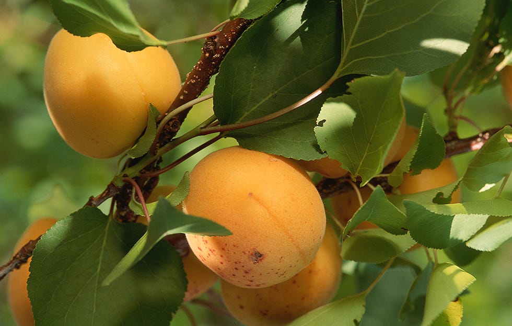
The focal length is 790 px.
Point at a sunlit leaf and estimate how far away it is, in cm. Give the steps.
Pixel: (161, 229)
Opposite edges: (103, 282), (206, 218)
Size in the image = √((206 − 103)² + (282 − 218)²) = 121 px
True size ≈ 3.5 cm
Distance = focal length × true size ÷ size in the image = 790 × 3.5 ÷ 121 = 22.9 cm
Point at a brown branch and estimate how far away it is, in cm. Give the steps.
Pixel: (450, 151)
Opposite edges: (320, 193), (500, 129)
Size in the image = √((500 − 320)² + (193 − 129)²) = 191 px
True size ≈ 7.9 cm
Distance = focal length × true size ÷ size in the image = 790 × 7.9 ÷ 191 = 32.7 cm
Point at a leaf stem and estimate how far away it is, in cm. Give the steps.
Pixel: (193, 37)
Opposite edges: (167, 43), (220, 32)
Size in the image = √((220 − 167)² + (43 − 32)²) = 54 px
True size ≈ 1.8 cm
Distance = focal length × true size ÷ size in the image = 790 × 1.8 ÷ 54 = 26.3 cm
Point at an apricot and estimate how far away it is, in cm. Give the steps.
Pixel: (255, 216)
Opposite edges: (208, 155), (297, 272)
Size in the image = √((297 − 208)² + (272 − 155)²) = 147 px
True size ≈ 4.8 cm
Distance = focal length × true size ÷ size in the image = 790 × 4.8 ÷ 147 = 25.8 cm
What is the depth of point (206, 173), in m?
0.264
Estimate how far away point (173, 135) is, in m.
0.286
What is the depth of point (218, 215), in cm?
25.4
